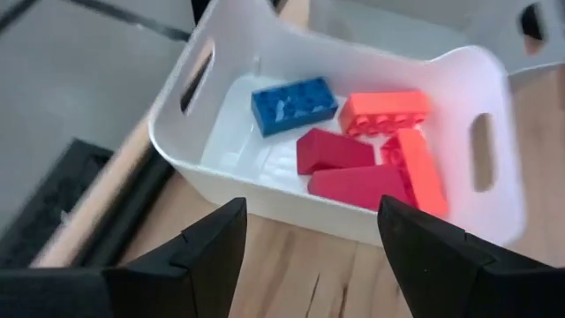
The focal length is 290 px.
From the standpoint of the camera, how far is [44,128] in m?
1.088

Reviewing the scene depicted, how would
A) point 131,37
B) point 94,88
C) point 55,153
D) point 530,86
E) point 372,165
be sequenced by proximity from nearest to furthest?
point 372,165, point 530,86, point 55,153, point 94,88, point 131,37

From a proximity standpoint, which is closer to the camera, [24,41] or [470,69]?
[470,69]

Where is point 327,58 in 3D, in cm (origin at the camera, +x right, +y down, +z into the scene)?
(3.5, -8.3, 23.2)

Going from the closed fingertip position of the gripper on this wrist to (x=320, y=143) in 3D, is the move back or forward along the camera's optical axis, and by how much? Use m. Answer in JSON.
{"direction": "forward", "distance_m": 0.102}

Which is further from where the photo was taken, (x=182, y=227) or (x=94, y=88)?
(x=94, y=88)

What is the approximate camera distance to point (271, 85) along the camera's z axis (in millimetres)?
255

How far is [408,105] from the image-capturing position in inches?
8.86

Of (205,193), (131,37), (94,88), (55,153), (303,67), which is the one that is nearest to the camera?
(205,193)

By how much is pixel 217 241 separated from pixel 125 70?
4.605 feet

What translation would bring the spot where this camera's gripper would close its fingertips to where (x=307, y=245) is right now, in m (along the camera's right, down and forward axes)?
(0.006, 0.041, 0.095)

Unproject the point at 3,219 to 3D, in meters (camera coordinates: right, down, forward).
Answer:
(-0.942, 0.194, 0.950)

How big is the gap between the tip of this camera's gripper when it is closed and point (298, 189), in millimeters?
110

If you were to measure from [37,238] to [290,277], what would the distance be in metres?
0.438

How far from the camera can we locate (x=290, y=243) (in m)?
0.203

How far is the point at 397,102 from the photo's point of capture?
8.87 inches

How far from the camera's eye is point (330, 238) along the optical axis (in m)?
0.209

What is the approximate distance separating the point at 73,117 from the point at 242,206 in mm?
1325

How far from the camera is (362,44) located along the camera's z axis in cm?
29.5

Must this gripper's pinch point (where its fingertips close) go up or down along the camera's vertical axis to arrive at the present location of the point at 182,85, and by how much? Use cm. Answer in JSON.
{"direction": "up", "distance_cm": 6.5}

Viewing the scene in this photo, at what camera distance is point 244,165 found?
223 millimetres

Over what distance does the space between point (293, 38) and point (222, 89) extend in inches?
2.74

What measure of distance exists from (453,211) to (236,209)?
0.163 m

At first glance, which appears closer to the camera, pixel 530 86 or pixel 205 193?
pixel 205 193

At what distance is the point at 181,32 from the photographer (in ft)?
4.438

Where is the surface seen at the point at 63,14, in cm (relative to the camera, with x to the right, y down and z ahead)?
(-103.6, -68.6, 132.0)

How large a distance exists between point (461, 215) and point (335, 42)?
151 mm
